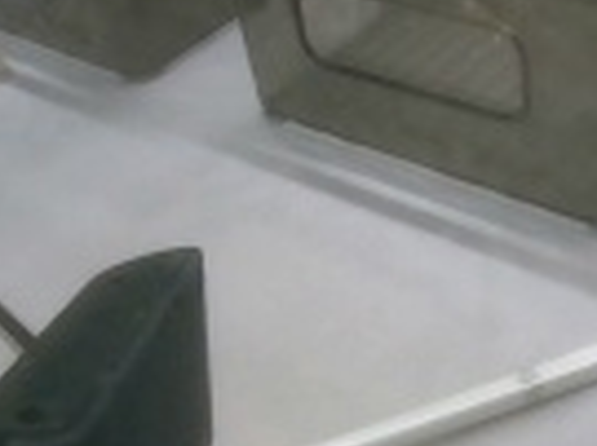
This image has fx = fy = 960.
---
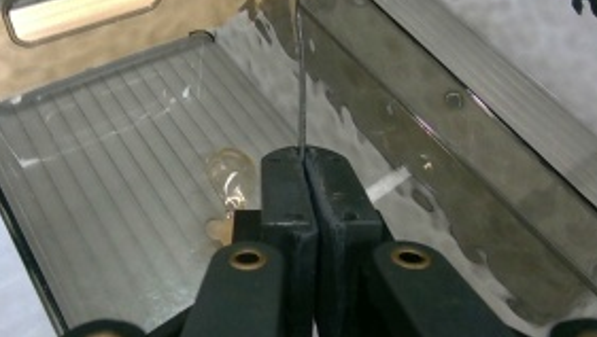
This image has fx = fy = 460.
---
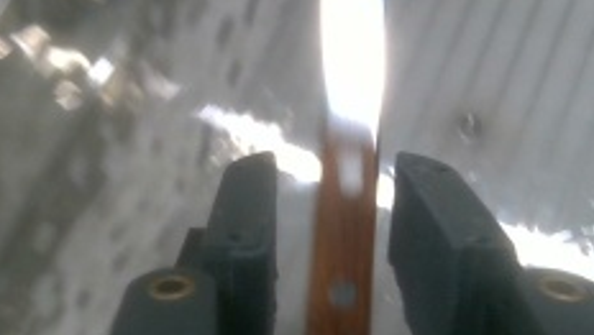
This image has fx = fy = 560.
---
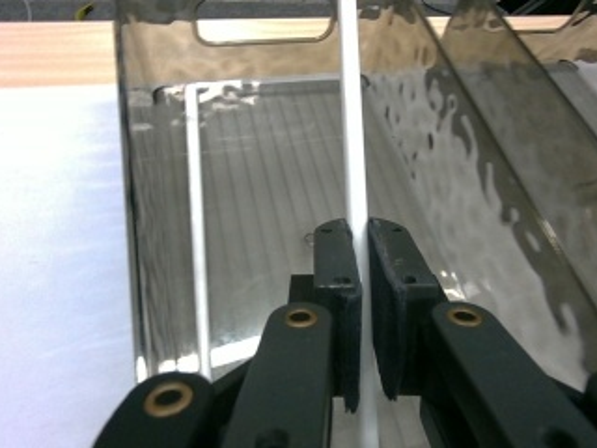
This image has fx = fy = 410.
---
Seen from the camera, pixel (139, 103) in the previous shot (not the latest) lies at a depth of 18.8 cm.
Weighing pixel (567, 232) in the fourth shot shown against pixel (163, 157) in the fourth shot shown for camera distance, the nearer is pixel (567, 232) in the fourth shot shown.
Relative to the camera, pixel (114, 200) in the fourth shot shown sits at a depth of 22.3 cm.
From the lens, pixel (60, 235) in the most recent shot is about 20.9 cm away.
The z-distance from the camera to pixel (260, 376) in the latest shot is 5.7 cm.
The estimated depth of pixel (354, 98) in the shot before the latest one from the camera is 9.6 cm.
